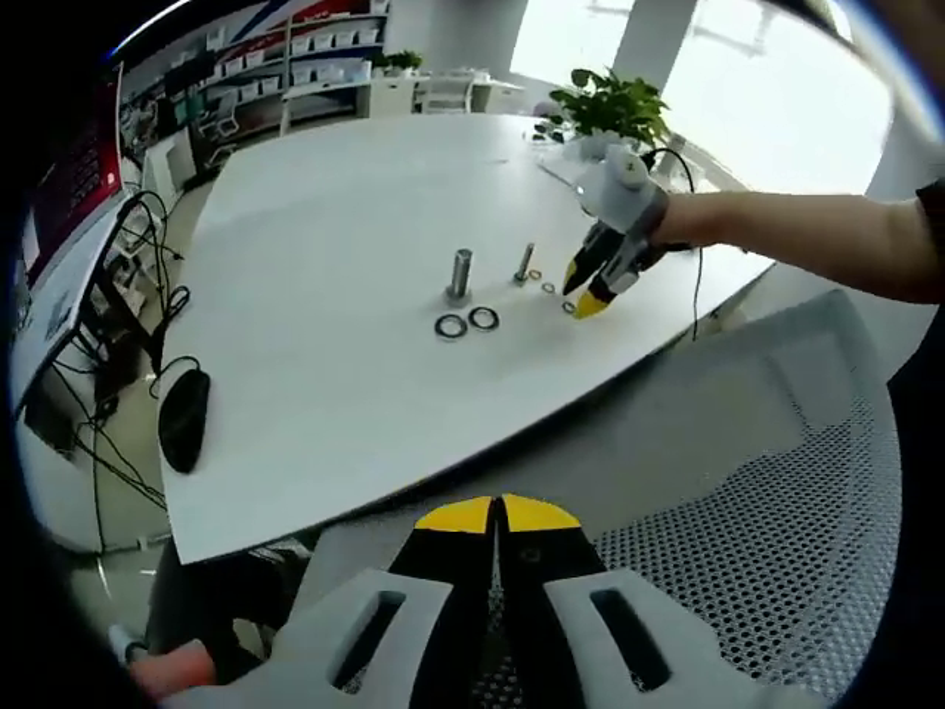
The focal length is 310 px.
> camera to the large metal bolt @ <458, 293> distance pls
Around 34.6 cm
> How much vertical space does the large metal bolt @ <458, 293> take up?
Around 6.6 cm
